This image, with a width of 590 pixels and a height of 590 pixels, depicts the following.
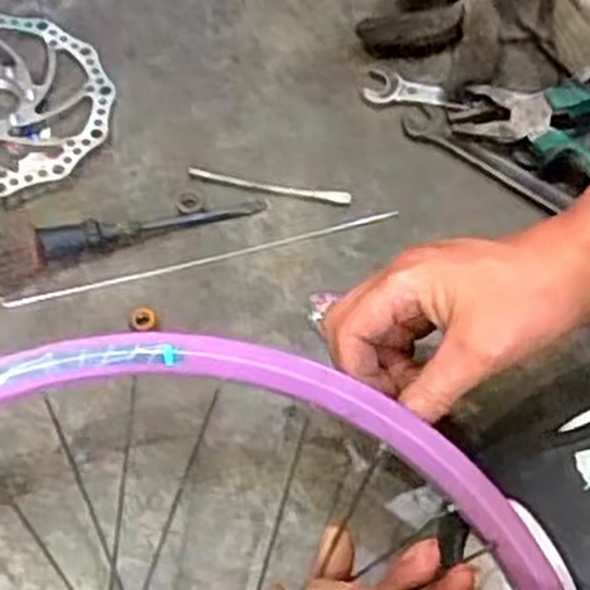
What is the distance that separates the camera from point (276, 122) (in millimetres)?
610

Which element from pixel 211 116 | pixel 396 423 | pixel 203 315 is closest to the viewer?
pixel 396 423

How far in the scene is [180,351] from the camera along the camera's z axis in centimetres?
42.7

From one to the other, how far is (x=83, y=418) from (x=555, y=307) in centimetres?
27.1

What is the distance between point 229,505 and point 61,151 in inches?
9.99

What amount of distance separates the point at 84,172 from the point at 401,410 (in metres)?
0.280

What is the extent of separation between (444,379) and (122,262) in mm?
229

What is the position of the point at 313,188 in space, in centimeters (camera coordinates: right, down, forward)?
(1.2, -6.9, 58.8)

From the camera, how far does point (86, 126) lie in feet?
1.958

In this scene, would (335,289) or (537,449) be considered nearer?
(537,449)

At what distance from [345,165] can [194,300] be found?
0.455 ft

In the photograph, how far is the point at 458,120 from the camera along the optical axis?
1.990 ft

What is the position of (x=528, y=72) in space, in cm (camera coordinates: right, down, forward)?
(16.9, -16.0, 65.3)

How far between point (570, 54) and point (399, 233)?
18.2 centimetres

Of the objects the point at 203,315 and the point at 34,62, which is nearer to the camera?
the point at 203,315

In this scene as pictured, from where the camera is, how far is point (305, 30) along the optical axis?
2.139 ft

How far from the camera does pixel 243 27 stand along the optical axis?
2.124ft

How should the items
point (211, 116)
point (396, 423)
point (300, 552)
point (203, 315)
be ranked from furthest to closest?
point (211, 116) → point (203, 315) → point (300, 552) → point (396, 423)

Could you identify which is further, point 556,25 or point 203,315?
point 556,25

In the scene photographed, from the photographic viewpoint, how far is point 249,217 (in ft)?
1.888

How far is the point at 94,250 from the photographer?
55.1cm

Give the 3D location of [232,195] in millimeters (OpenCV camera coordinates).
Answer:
(-41, -64, 581)

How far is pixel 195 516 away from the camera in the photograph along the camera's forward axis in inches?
19.20
